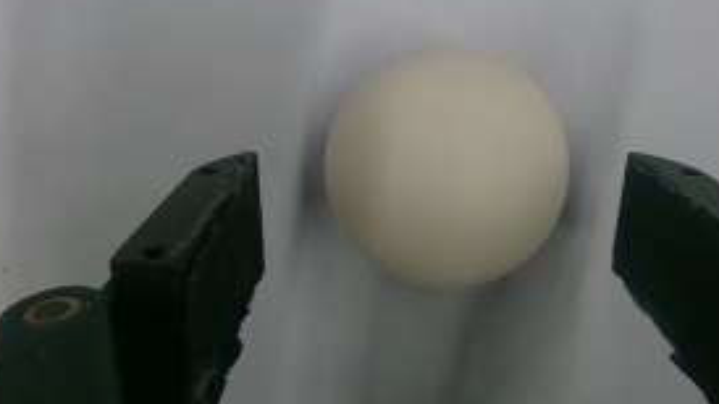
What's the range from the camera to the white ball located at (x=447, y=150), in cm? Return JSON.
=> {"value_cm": 7.7}
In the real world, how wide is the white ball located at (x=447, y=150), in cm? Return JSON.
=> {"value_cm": 3.7}
